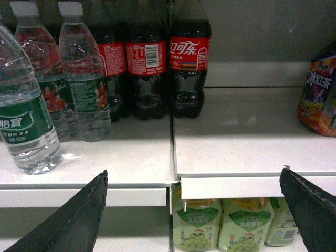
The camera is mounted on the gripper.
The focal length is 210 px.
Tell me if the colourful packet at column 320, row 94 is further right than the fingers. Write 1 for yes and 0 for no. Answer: 1
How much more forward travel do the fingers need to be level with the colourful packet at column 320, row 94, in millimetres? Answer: 279 millimetres
